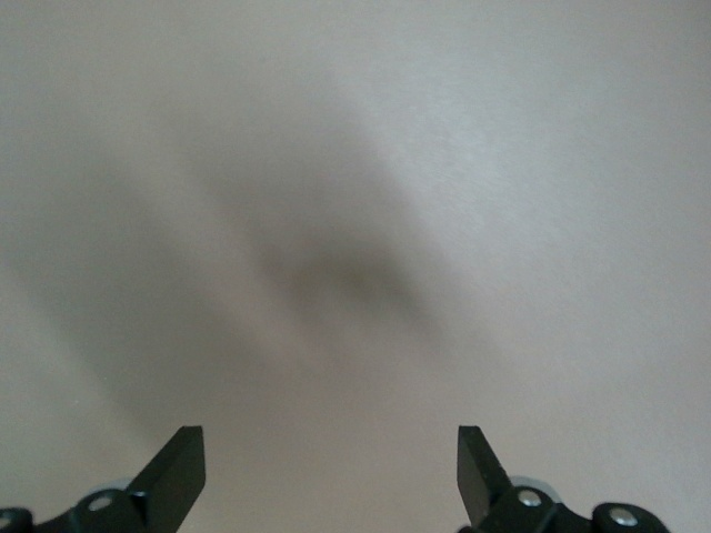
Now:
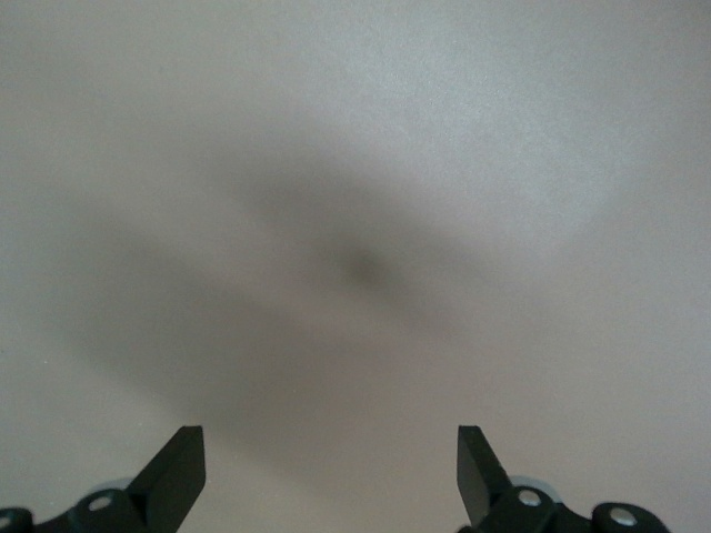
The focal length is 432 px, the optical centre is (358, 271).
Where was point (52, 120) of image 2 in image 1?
[123, 59]
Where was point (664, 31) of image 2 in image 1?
out of view
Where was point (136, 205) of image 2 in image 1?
[175, 180]
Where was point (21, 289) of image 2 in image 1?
[9, 214]
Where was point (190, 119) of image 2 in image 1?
[271, 119]
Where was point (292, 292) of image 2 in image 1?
[302, 331]
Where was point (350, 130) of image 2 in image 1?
[429, 198]
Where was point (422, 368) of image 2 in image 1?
[401, 453]
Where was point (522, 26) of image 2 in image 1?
[636, 170]
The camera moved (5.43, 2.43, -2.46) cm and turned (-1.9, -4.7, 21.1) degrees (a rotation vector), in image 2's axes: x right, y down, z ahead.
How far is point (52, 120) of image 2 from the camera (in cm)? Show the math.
Match in image 1: (123, 59)
Lens distortion: small
Without the rotation = (123, 59) rotated by (1.9, 4.7, -21.1) degrees = (104, 142)
Shift in x = 104 - 52 = 52 px
Pixels from centre = 104 - 358 = -254 px
Depth = (focal length * move right - pixels from centre * move ahead) / shift = (432 * 5.43 - (-254) * (-2.46)) / 52 = (2345.76 - 624.84) / 52 = 1720.92 / 52 = 33.1 cm
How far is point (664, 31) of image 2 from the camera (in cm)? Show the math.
Match in image 1: out of view, so can't triangulate
Depth by eye ≈ 27.5 cm
